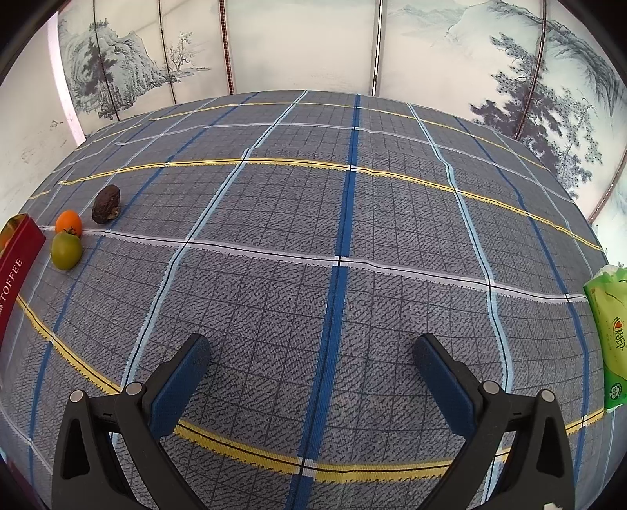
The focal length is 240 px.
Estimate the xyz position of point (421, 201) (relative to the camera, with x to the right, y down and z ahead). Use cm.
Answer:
(8.9, -5.3, 17.8)

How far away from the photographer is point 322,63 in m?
0.559

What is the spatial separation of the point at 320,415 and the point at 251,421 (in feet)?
0.104

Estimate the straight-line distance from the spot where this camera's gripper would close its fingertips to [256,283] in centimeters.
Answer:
4.3

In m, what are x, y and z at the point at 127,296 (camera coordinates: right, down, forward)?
(-0.124, 0.020, 0.126)

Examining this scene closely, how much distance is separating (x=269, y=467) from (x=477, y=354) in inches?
4.76

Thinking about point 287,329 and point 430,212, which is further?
point 430,212

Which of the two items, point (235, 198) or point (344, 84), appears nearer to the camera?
point (235, 198)

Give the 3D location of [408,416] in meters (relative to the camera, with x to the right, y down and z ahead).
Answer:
(0.045, 0.070, 0.090)

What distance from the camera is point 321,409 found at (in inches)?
3.73

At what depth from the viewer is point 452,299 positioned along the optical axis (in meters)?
0.126

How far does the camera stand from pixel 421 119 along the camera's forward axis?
320 mm

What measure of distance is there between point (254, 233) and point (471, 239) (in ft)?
0.532

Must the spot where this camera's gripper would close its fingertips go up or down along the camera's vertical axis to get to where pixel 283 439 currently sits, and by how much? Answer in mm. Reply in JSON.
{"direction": "down", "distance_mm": 40}

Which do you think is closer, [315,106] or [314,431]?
[314,431]

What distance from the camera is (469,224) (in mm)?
166

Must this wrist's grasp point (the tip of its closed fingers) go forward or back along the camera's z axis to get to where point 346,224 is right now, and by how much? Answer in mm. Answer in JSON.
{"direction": "forward", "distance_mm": 32}

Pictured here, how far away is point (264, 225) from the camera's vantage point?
0.161 m

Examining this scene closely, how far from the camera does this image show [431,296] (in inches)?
5.04

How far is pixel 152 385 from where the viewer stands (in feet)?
0.203

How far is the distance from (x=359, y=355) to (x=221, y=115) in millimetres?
397

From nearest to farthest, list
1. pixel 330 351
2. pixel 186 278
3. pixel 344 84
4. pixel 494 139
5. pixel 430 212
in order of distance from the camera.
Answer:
pixel 330 351 → pixel 186 278 → pixel 430 212 → pixel 494 139 → pixel 344 84

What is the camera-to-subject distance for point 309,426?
0.090 m

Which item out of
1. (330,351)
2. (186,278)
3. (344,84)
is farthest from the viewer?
(344,84)

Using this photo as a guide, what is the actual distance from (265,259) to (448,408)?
0.406 ft

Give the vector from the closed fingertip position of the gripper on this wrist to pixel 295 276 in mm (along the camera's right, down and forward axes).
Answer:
(-11, -31, 8)

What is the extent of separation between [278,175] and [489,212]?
198mm
